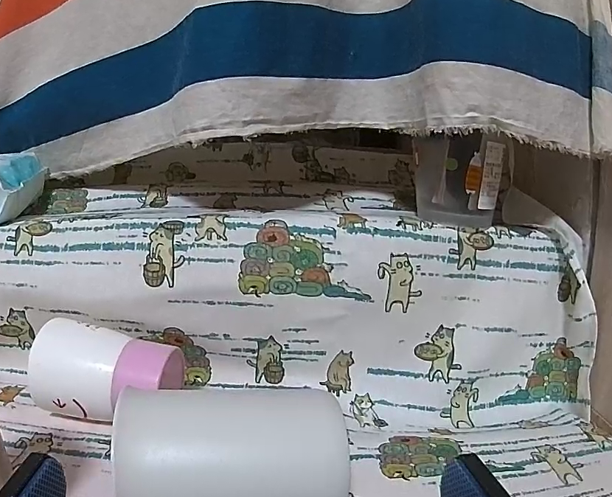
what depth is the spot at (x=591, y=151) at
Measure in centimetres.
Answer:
The spot at (x=591, y=151) sits about 33.9 cm away.
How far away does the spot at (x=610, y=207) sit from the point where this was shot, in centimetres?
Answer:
Its depth is about 36.6 cm.
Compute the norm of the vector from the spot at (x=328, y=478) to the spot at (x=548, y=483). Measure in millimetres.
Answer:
~186 mm
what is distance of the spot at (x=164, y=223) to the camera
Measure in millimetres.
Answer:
Close to 366 mm.
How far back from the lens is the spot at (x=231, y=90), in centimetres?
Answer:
33.0 cm from the camera.
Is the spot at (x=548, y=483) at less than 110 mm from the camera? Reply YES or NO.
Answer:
NO
